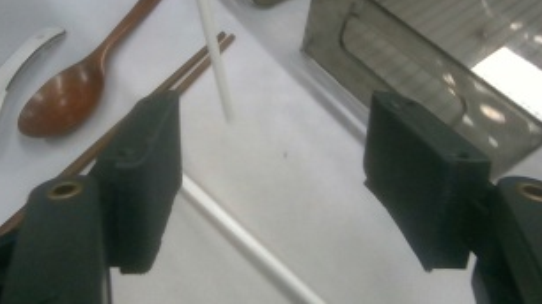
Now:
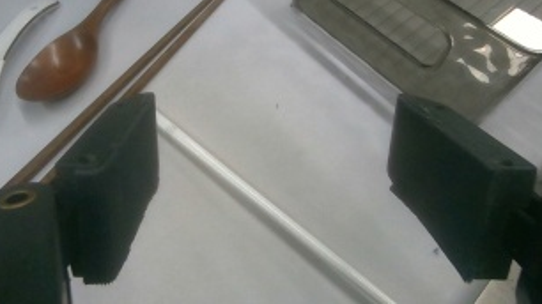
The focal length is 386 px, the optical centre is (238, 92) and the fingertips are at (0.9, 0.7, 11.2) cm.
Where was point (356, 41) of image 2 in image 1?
[365, 91]
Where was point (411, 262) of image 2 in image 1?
out of view
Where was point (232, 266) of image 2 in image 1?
out of view
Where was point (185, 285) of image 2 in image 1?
out of view
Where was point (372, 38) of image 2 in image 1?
[381, 89]
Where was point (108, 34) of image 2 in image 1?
[116, 69]
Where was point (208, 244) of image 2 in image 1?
out of view
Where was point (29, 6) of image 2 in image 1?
[35, 34]
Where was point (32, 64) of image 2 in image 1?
[36, 96]
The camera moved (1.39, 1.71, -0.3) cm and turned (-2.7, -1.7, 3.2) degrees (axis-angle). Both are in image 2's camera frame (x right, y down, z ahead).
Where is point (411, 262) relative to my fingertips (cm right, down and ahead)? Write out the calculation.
Same point in image 1: out of view, so can't triangulate
Depth by eye: about 18.8 cm
Right of the camera = (x - centre x) * depth / focal length = (411 - 238) * 18.8 / 386 = 8.4 cm
Down from the camera = (y - centre y) * depth / focal length = (262 - 92) * 18.8 / 386 = 8.3 cm
Offset = (right, down, depth) - fingertips = (8.4, 8.3, 18.8) - (0.9, 0.7, 11.2) = (7.5, 7.6, 7.6) cm
Between the fingers? no
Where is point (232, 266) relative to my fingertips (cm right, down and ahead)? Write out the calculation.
Same point in image 1: out of view, so can't triangulate
Depth by eye: about 19.0 cm
Right of the camera = (x - centre x) * depth / focal length = (232 - 238) * 19.0 / 386 = -0.3 cm
Down from the camera = (y - centre y) * depth / focal length = (266 - 92) * 19.0 / 386 = 8.6 cm
Offset = (right, down, depth) - fingertips = (-0.3, 8.6, 19.0) - (0.9, 0.7, 11.2) = (-1.2, 7.9, 7.8) cm
Between the fingers? no
